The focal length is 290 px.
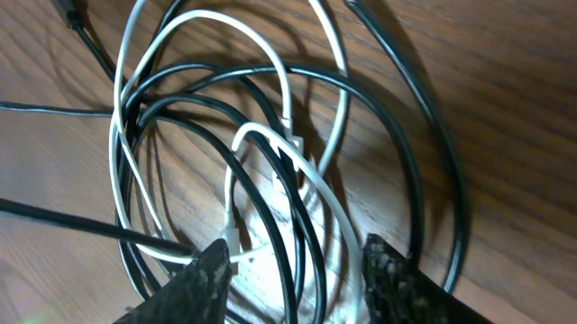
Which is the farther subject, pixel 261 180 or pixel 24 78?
pixel 24 78

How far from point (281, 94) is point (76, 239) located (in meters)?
0.208

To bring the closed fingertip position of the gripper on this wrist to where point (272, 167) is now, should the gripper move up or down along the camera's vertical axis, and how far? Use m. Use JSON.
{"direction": "up", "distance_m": 0.032}

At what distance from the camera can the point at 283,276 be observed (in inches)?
5.02

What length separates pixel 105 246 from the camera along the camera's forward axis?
0.685ft

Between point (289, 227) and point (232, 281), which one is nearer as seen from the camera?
point (289, 227)

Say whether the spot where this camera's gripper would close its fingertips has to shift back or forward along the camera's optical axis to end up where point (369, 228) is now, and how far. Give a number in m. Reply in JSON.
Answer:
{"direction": "forward", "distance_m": 0.028}

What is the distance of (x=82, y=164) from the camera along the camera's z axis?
8.12 inches

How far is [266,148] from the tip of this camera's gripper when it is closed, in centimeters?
5.2

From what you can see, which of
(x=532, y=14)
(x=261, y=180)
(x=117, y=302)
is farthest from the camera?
(x=117, y=302)

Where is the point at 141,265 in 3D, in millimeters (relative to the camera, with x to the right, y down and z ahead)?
(-89, 65, 180)

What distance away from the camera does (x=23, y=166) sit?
24.4 centimetres

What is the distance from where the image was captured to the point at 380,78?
112mm

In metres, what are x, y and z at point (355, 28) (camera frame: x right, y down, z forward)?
(0.027, -0.051, 0.113)

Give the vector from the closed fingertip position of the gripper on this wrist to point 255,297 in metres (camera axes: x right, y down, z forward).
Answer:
(-0.016, 0.038, 0.060)

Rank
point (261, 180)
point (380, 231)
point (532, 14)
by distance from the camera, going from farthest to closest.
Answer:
1. point (261, 180)
2. point (380, 231)
3. point (532, 14)

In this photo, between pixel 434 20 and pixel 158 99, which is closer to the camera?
pixel 434 20

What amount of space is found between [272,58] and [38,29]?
19.7cm

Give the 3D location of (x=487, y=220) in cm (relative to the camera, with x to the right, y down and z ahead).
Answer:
(7.2, 2.1, 10.3)

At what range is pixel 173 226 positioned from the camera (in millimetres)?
174

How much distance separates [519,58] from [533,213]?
0.052 m

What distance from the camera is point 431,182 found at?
11.0 centimetres

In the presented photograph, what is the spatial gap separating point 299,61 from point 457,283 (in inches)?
4.27

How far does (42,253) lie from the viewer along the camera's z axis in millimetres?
253

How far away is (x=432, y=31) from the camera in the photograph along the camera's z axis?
0.102m

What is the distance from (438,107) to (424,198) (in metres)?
0.034

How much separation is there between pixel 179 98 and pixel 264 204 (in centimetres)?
6.9
